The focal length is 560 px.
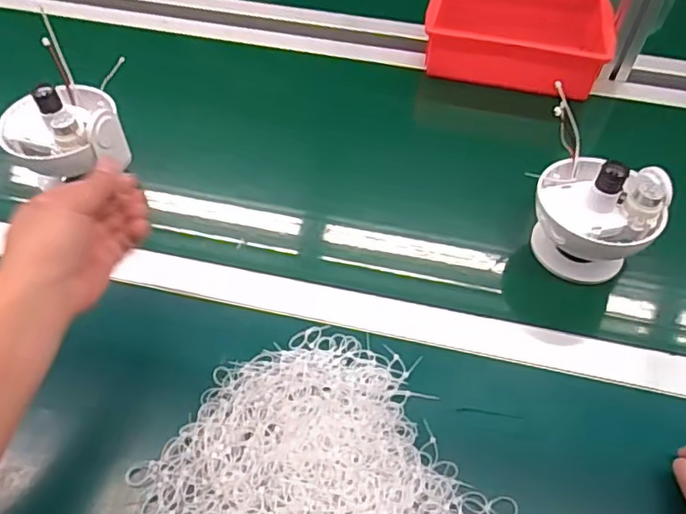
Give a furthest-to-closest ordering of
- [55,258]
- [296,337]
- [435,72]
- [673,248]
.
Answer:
1. [673,248]
2. [435,72]
3. [296,337]
4. [55,258]

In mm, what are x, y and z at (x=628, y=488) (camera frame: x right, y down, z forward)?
(214, 173, 424)

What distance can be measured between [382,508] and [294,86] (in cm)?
88.5

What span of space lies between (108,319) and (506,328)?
42.8 cm

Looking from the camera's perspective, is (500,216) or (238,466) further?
(500,216)

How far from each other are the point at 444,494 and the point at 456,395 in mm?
85

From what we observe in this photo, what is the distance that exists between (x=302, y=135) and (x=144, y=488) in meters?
0.83

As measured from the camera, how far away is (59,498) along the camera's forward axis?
45.5 cm

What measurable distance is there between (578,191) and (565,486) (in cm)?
27.3

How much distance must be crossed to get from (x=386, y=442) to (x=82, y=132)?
41.7cm

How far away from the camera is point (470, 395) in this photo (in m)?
0.48

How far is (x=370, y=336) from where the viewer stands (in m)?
0.52

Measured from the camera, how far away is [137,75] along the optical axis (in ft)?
3.56

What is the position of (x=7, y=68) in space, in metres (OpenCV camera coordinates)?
(-0.575, -0.324, 0.965)

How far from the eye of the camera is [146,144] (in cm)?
115.8

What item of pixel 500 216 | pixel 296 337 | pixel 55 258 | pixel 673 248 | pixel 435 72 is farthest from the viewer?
pixel 673 248

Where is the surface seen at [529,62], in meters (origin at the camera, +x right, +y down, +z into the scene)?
(0.243, -0.253, 0.729)

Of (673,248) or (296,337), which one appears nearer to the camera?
(296,337)

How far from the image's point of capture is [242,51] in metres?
1.09

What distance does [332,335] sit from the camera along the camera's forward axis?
20.37 inches

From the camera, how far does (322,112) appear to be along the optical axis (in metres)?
1.12

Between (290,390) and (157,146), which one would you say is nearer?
(290,390)

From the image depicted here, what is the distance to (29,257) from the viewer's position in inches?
15.33
